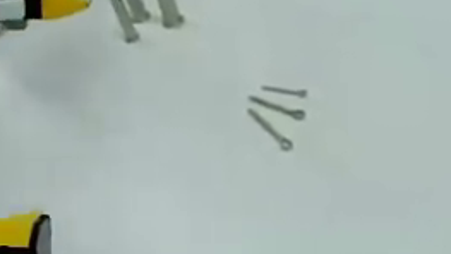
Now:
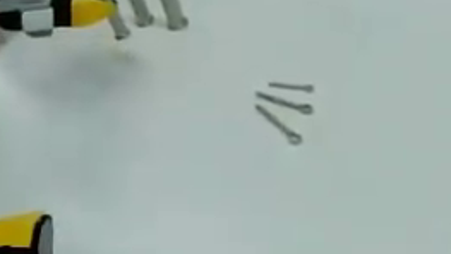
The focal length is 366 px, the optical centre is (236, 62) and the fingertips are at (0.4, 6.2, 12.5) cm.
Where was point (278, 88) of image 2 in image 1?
[271, 92]
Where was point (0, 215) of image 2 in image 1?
out of view
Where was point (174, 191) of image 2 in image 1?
[164, 193]
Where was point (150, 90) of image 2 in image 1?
[144, 87]
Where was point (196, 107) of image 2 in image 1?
[189, 108]
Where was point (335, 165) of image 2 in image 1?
[327, 172]
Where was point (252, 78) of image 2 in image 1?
[247, 79]
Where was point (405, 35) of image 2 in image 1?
[403, 40]
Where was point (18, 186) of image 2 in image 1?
[11, 182]
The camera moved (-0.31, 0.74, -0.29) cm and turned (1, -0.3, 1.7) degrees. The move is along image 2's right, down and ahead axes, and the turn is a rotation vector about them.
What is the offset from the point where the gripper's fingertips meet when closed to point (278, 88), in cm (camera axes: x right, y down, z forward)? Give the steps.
In image 1: (271, 92)
Lens distortion: small
With the camera's turn undone = (271, 92) rotated by (-1, 0.3, -1.7) degrees = (274, 97)
Parallax in y = 97 - 88 = 9 px, too small to triangulate
Depth by eye ~ 30.9 cm
Right of the camera = (x - centre x) * depth / focal length = (278 - 236) * 30.9 / 366 = 3.5 cm
Down from the camera = (y - centre y) * depth / focal length = (88 - 62) * 30.9 / 366 = 2.2 cm
Offset = (right, down, depth) - fingertips = (3.5, 2.2, 30.9) - (0.4, 6.2, 12.5) = (3.1, -4.0, 18.4) cm
Is that point where the fingertips would close? no
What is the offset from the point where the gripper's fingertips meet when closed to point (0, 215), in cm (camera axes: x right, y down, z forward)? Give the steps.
In image 1: out of view, so can't triangulate
Depth by eye ~ 25.4 cm
Right of the camera ~ -20.9 cm
Down from the camera ~ 13.6 cm
Offset = (right, down, depth) - fingertips = (-20.9, 13.6, 25.4) - (0.4, 6.2, 12.5) = (-21.3, 7.4, 12.9) cm
Is that point where the fingertips would close? no
